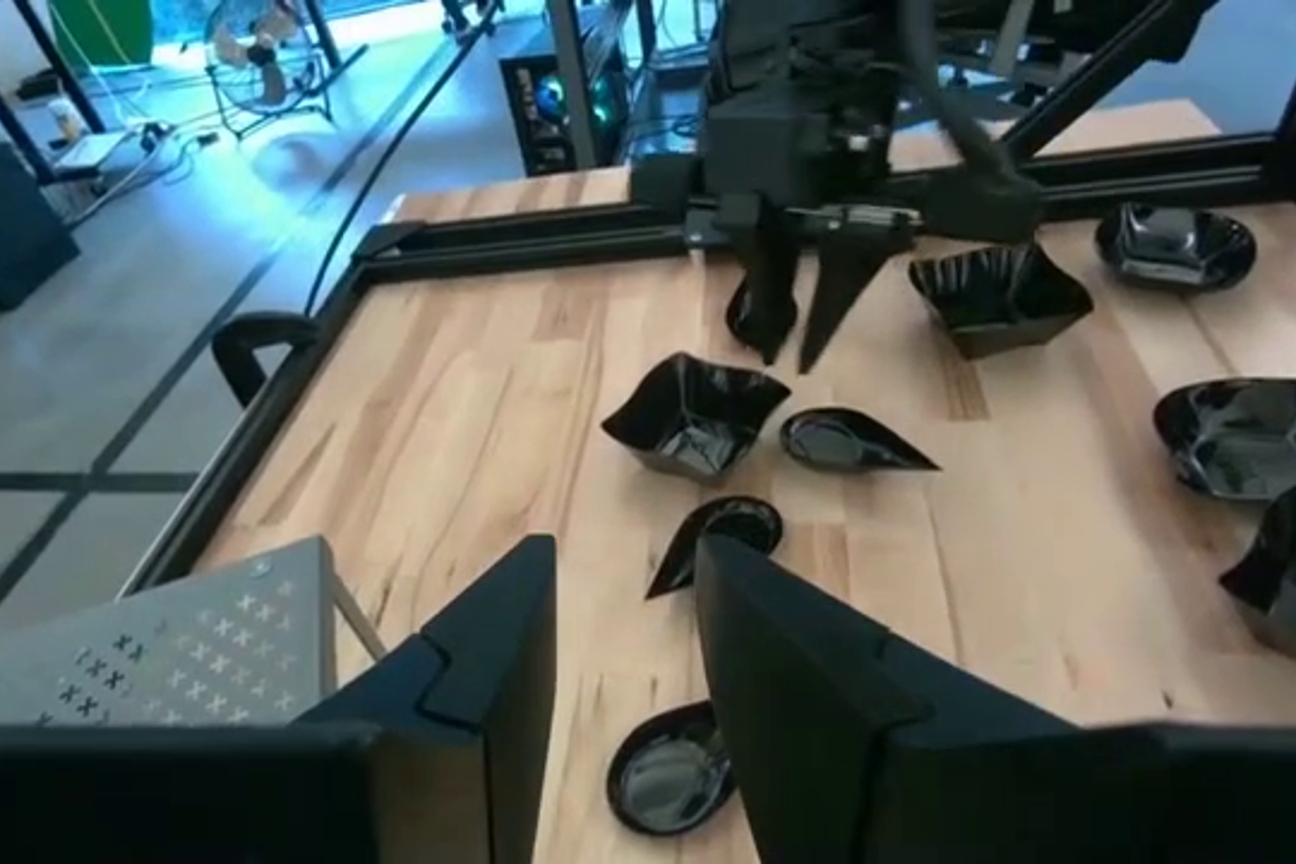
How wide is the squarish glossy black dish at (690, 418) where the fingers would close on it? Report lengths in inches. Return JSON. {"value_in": 3.1}
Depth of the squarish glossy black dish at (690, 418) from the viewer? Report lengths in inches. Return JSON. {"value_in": 18.8}
